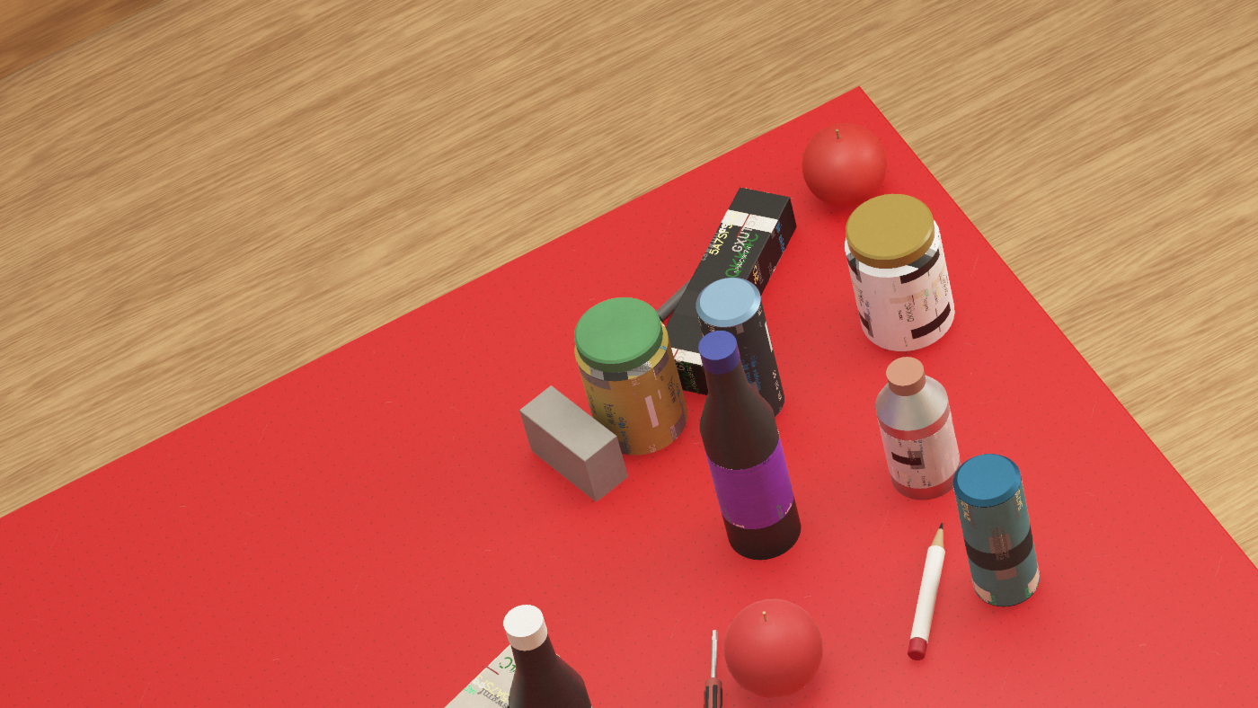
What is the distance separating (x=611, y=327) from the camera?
391.2 centimetres

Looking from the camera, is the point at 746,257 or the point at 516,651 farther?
the point at 746,257

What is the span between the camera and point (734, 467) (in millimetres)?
3796

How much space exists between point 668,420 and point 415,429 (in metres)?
0.228

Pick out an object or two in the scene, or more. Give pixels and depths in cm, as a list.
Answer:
- can (996, 529): 372.9 cm

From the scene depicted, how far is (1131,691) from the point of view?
373.1 centimetres

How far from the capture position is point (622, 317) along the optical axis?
391.7 cm

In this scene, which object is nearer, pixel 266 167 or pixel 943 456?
pixel 943 456

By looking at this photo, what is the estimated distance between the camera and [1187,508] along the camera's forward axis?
3839 millimetres

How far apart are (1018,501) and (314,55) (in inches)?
66.88

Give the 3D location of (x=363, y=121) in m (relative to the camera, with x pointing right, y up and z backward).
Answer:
(-0.284, 0.248, -5.153)

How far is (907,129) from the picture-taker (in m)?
5.002

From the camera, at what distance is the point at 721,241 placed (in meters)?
4.064

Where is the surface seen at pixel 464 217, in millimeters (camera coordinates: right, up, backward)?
(-172, 142, -5033)

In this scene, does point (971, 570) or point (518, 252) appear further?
point (518, 252)

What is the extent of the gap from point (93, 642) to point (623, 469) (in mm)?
456

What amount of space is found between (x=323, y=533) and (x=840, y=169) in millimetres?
534

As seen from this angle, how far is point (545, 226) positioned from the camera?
196.99 inches
